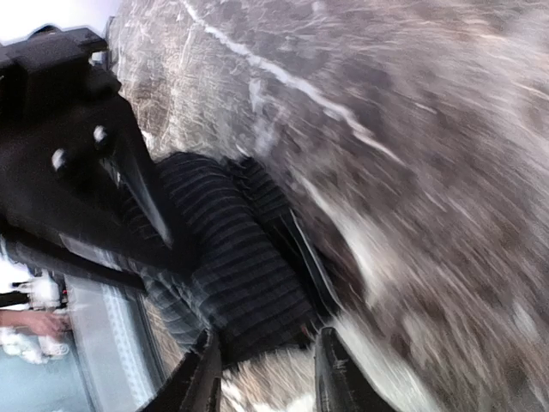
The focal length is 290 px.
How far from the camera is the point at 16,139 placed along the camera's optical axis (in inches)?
2.79

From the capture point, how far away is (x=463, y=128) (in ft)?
0.266

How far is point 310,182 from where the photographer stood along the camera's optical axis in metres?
0.125

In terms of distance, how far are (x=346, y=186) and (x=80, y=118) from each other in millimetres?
109

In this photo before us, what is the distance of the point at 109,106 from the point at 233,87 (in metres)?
0.078

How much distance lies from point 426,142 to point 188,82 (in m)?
0.173

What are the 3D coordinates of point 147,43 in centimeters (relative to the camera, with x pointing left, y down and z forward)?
(13.0, -17.7, 27.0)

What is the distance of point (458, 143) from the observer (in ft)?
0.271

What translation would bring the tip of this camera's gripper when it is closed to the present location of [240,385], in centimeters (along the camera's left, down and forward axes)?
(1.6, 5.6, 6.0)

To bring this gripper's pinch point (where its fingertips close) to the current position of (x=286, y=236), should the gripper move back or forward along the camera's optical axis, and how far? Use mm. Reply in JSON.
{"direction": "forward", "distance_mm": 38}

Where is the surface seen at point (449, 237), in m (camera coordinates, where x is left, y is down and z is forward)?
(-0.061, 0.011, 0.085)

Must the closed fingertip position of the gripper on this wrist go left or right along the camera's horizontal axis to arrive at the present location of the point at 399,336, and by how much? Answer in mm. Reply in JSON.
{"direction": "right", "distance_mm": 49}

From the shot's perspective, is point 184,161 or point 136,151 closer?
point 136,151

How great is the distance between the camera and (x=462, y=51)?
0.258 feet

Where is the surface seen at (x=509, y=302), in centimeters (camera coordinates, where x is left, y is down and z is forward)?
(-7.8, 3.1, 6.8)

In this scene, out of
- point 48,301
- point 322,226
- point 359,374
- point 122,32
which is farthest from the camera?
point 48,301

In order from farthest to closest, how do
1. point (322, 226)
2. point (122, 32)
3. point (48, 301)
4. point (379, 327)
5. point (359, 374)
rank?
point (48, 301), point (122, 32), point (322, 226), point (379, 327), point (359, 374)

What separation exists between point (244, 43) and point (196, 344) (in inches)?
6.31

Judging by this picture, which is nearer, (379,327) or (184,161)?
(379,327)

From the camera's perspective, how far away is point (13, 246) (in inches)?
3.12

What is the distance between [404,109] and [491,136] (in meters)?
0.034

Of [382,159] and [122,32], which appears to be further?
[122,32]

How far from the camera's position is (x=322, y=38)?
12.0cm

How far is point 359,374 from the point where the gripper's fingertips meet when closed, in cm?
3.5

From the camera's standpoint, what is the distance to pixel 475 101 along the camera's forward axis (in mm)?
77

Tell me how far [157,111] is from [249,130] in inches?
4.91

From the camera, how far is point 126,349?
0.934 feet
